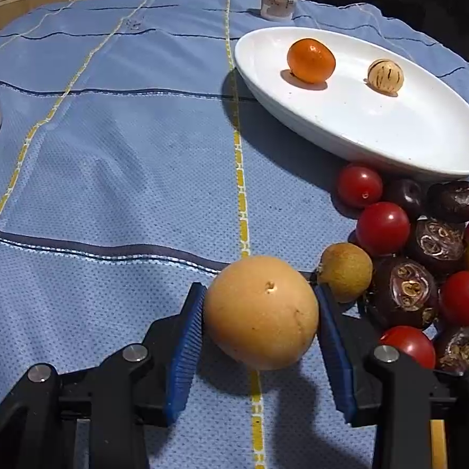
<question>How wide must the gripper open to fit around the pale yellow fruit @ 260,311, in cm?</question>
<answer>3.9</answer>
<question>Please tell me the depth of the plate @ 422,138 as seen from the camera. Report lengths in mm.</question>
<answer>267</answer>
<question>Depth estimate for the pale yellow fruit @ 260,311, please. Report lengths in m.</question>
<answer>0.094</answer>
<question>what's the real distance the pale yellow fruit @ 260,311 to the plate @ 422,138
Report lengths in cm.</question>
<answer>24.9</answer>
